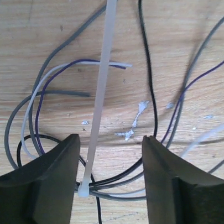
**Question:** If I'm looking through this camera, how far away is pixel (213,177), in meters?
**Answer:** ~0.075m

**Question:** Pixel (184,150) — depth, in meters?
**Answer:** ~0.206m

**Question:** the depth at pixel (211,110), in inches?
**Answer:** ~7.7in

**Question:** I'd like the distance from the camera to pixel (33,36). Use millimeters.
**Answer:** ~162mm

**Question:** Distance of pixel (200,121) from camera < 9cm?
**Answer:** no

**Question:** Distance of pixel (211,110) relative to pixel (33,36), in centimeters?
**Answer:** ~16.3cm

